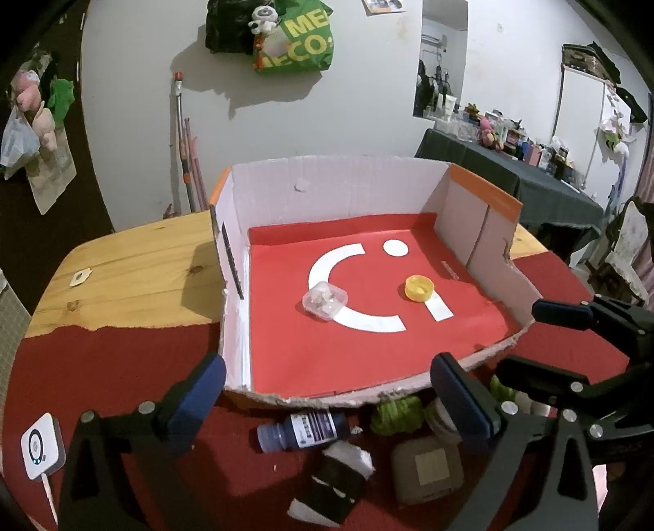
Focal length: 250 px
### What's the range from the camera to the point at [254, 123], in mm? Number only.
1125

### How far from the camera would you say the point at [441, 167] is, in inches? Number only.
11

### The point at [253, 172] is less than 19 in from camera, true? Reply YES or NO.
YES

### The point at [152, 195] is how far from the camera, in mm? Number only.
1219

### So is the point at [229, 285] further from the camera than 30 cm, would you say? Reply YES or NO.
NO

